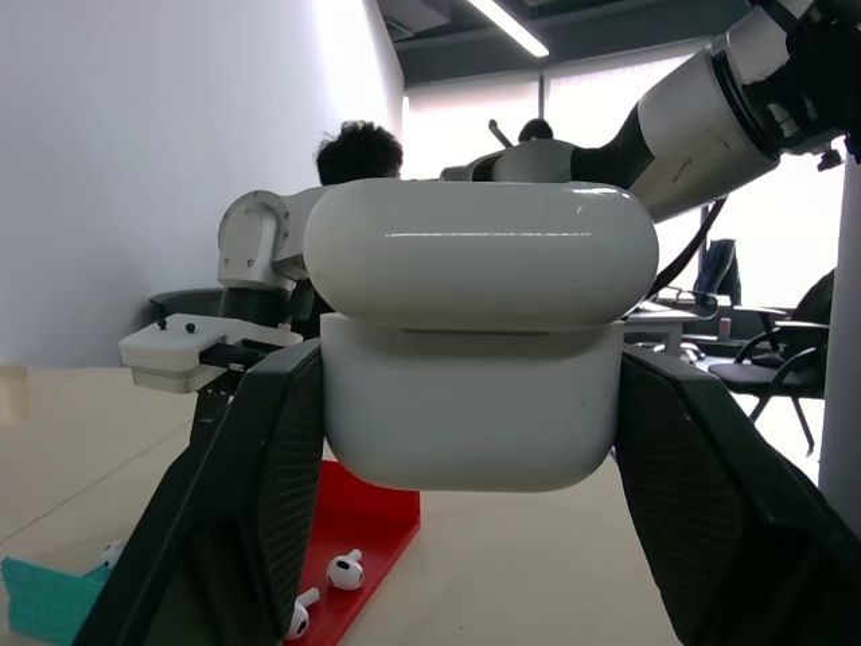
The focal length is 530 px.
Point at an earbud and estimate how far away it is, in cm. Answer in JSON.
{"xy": [345, 572], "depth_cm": 28.3}
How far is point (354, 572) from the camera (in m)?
0.284
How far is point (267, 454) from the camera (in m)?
0.063
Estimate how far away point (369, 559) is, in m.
0.311
